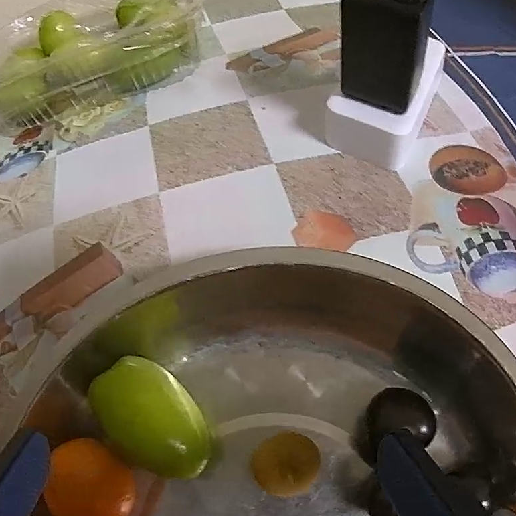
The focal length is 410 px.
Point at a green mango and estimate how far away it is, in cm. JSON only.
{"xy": [150, 417], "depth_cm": 14.8}
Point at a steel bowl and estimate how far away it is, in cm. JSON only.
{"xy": [467, 326], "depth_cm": 13.4}
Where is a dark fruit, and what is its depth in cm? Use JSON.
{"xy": [402, 418], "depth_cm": 13.8}
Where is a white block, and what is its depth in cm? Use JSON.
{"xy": [371, 128], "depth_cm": 18.5}
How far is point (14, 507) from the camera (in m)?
0.082
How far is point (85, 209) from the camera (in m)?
0.229
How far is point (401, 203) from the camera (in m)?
0.194
